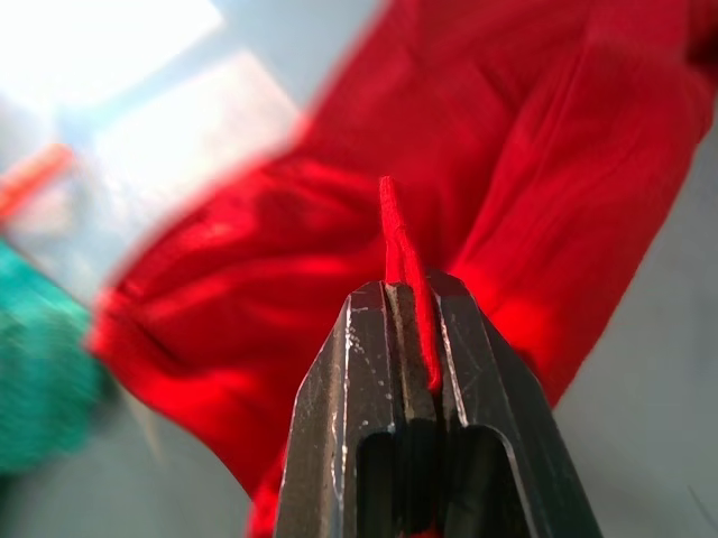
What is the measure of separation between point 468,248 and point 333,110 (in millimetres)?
101

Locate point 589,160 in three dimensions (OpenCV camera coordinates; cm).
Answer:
(6.7, -3.1, 12.8)

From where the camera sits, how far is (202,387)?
13.7 centimetres

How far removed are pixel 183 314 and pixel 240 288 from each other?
0.021m

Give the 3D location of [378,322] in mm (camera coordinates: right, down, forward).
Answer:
(3, 9, 70)

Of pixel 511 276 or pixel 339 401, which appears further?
pixel 511 276

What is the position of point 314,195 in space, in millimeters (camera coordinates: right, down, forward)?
(-17, -26, 161)

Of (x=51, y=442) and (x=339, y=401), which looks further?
(x=51, y=442)

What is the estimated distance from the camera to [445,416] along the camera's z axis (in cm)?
5.9

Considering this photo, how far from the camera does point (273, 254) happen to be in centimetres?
15.4

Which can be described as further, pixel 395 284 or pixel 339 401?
pixel 395 284

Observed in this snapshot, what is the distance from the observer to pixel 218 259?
15.7cm

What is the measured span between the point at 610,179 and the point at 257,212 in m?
0.114

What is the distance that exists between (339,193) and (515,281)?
0.074 m

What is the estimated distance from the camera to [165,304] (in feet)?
0.499

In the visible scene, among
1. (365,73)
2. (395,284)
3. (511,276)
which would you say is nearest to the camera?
(395,284)

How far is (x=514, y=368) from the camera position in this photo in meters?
0.064

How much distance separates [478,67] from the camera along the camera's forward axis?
187 mm

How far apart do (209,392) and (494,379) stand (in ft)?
0.331

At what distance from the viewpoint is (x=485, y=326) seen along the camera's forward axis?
0.069m

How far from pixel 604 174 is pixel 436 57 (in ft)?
0.348

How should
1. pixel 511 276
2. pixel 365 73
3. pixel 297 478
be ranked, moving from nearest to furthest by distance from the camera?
pixel 297 478 < pixel 511 276 < pixel 365 73

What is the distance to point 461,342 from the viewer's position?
0.216ft
